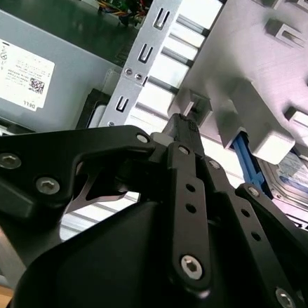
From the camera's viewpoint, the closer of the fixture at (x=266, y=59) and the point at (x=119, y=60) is the point at (x=119, y=60).
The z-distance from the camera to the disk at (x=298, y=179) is 29.9 centimeters.
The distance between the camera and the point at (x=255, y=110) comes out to 27.4 centimeters.
